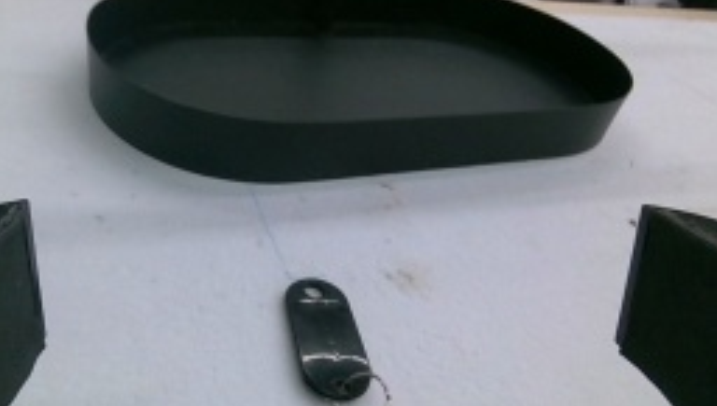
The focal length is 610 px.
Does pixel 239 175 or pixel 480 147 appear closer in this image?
pixel 239 175

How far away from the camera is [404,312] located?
212mm

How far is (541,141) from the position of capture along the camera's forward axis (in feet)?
1.01

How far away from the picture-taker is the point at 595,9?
1.918 ft

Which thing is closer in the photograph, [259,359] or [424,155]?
[259,359]

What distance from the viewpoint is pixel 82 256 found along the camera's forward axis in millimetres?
192

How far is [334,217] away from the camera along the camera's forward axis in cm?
24.2

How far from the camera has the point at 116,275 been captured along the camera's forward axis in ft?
0.62

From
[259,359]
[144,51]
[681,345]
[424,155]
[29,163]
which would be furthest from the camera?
[144,51]

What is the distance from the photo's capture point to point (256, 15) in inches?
14.01

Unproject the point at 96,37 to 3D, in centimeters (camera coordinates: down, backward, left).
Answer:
(-7.8, -26.8, 12.3)

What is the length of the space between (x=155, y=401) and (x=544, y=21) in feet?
1.15

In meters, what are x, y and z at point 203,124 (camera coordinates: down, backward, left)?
(-0.030, -0.228, 0.060)

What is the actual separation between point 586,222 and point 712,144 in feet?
0.50

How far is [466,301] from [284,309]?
2.63 inches

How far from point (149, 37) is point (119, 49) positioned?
0.077 feet

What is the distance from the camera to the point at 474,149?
288 millimetres

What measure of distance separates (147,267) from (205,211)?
37mm

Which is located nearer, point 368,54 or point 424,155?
point 424,155

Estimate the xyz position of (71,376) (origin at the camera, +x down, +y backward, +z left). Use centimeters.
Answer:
(4.8, -15.8, 7.9)

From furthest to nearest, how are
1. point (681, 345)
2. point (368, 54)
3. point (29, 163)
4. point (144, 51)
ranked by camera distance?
point (368, 54), point (144, 51), point (29, 163), point (681, 345)

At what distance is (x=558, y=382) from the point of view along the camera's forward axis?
20.6cm

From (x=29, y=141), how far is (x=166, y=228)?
76 mm
